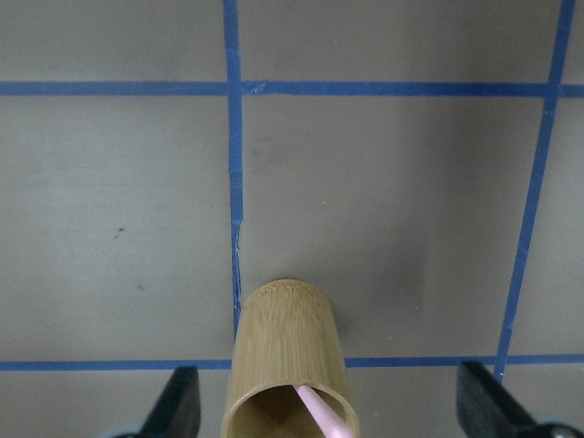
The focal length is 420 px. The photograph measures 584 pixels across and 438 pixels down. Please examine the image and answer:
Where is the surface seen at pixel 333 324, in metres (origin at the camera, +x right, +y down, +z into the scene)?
(0.030, 0.080, 0.324)

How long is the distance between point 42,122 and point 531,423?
1.120ft

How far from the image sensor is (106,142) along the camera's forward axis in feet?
1.038

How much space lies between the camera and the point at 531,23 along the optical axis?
0.298 m

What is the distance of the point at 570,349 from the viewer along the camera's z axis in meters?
0.385

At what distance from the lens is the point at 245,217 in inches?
13.29

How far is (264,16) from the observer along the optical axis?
293 millimetres

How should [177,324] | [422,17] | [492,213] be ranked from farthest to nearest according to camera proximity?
1. [177,324]
2. [492,213]
3. [422,17]

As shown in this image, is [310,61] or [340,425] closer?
[340,425]

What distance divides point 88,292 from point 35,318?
55 mm

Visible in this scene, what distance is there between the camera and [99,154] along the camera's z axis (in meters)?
0.319

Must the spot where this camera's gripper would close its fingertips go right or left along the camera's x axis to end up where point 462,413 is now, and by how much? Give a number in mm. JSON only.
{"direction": "right", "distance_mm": 44}

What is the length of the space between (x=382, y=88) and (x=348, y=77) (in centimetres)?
2.7

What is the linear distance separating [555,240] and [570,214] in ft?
0.078

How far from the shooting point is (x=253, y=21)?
11.55 inches

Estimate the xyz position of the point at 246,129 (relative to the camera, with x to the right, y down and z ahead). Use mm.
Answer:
(-35, -67, 316)

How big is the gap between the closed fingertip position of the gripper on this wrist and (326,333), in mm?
136

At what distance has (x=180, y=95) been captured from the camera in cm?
30.7

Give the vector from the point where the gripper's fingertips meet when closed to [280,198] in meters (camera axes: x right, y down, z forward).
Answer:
(-0.022, -0.074, 0.173)

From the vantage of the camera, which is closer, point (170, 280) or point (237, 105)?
point (237, 105)

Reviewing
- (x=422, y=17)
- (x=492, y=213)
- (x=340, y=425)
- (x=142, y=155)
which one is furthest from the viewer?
(x=492, y=213)

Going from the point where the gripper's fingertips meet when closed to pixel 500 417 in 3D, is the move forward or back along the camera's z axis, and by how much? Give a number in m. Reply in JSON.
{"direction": "back", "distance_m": 0.045}

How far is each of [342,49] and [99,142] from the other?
0.191 m

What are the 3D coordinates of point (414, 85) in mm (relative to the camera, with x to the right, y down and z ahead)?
(88, -98, 309)

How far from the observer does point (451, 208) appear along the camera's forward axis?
13.37 inches

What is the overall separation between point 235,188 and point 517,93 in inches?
8.75
